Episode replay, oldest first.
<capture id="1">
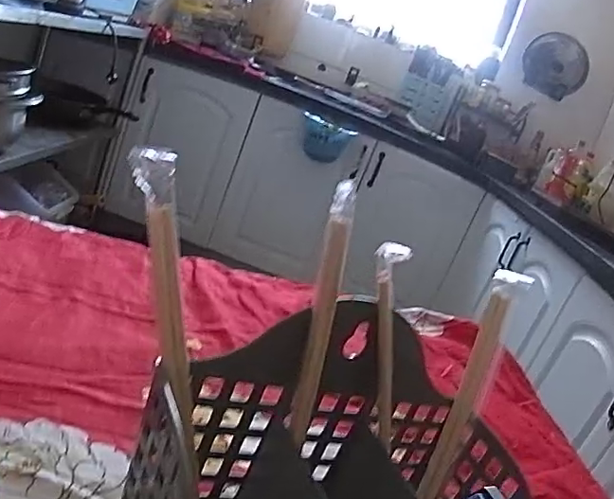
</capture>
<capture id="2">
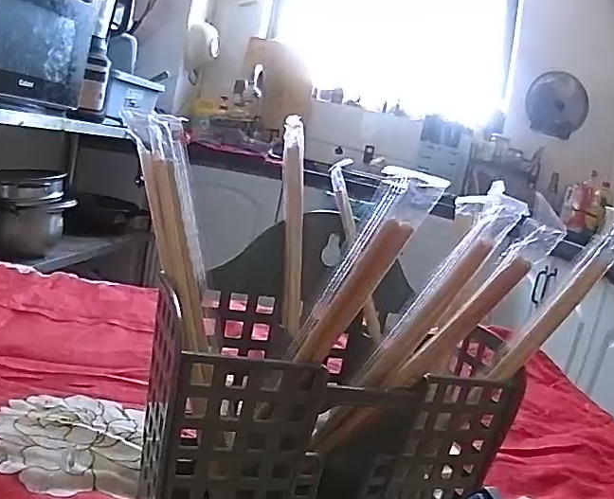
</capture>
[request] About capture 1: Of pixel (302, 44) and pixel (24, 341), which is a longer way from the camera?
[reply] pixel (302, 44)
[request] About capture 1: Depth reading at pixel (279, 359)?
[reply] 9.7 inches
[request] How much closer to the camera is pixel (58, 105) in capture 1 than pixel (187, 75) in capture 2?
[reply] 29.1 inches
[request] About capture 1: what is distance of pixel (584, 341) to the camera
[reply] 42.0 inches
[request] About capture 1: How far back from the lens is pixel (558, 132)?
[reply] 93.2 inches
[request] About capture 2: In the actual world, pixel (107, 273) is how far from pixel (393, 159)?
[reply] 51.0 inches
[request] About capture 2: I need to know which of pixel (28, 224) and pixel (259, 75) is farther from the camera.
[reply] pixel (259, 75)
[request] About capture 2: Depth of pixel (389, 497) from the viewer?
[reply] 10.4 inches
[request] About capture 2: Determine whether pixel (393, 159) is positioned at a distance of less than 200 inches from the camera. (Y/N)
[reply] Y
